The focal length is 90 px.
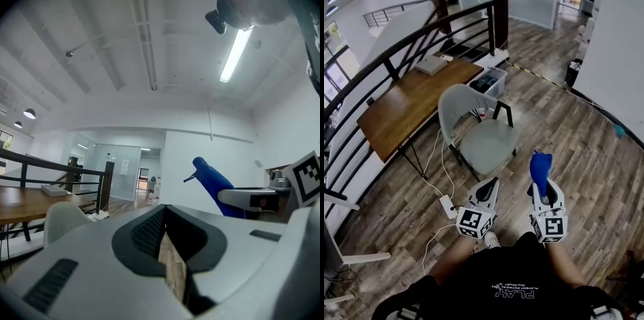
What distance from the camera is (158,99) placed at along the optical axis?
7.220 ft

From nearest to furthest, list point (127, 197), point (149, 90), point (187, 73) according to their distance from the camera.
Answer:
point (187, 73)
point (149, 90)
point (127, 197)

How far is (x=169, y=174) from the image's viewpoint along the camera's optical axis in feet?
6.087

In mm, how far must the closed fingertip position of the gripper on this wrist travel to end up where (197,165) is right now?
117

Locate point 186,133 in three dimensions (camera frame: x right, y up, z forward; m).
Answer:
(0.580, 0.585, 1.986)

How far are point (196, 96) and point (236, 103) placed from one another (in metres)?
1.190

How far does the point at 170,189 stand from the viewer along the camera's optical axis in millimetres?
1794

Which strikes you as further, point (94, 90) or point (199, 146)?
point (94, 90)

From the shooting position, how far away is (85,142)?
3.660 metres

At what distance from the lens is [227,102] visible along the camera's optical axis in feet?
6.655

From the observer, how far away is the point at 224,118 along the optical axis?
1963 millimetres

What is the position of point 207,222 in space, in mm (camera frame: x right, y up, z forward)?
(36, -48, 60)

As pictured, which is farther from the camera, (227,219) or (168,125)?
(168,125)

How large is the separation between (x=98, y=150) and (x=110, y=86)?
2904mm

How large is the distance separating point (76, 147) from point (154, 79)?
12.654 ft

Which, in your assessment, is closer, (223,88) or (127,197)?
(223,88)

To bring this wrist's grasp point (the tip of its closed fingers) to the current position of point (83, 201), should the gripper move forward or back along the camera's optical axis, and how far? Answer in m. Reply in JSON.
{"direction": "forward", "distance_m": 0.601}

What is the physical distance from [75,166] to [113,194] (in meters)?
2.004

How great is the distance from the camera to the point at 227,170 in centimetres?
173.5

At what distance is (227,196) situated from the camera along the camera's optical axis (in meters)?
0.132

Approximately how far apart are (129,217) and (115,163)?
14.218 ft

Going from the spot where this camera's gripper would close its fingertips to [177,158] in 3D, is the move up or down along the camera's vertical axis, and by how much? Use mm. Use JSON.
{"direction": "up", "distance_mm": 85}

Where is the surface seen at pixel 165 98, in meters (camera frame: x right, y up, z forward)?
(0.146, 1.597, 2.192)

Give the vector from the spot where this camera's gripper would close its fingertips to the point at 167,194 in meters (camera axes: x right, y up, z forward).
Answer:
(0.139, -0.626, 1.669)

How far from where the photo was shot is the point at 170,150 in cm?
194.4

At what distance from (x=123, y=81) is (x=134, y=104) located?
97.6cm

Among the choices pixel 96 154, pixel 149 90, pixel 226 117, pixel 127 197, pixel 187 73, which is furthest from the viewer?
pixel 96 154
